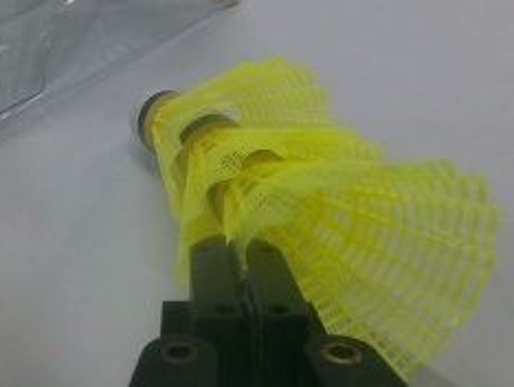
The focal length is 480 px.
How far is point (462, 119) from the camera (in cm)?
19.3
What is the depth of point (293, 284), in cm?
9.0
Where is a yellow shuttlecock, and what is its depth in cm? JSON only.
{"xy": [381, 227], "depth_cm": 14.5}
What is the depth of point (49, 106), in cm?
24.1
